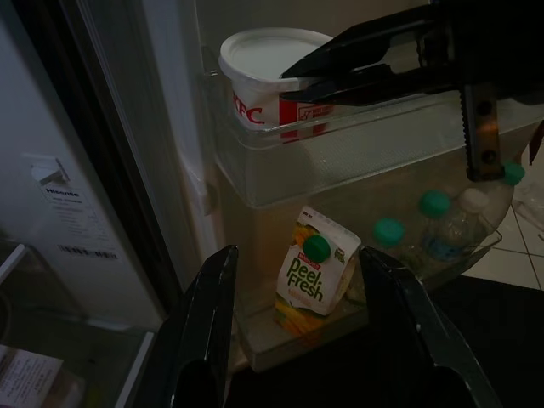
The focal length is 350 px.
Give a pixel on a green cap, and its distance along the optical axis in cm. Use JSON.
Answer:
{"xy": [316, 248], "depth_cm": 32.0}

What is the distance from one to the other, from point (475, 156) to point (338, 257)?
17.8 cm

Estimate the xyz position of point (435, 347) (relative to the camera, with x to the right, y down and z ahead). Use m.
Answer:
(0.032, 0.029, 0.069)

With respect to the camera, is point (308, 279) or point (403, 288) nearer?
point (403, 288)

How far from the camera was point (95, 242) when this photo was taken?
0.366m

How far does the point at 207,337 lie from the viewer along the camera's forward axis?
71 mm

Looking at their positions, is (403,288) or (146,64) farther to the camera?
(146,64)

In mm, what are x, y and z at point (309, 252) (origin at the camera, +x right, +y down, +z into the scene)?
(33, 46, 329)

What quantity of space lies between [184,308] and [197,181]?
0.179m

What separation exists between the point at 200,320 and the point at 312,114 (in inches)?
5.78

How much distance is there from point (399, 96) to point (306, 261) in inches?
8.32

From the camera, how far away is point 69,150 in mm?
287

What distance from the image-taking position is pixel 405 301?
7.8 centimetres

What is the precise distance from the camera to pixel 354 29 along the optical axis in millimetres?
154

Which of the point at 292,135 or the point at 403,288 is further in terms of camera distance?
the point at 292,135

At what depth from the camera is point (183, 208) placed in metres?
0.302

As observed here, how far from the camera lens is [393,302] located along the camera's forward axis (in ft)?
0.269

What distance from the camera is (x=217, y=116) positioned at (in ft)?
0.706
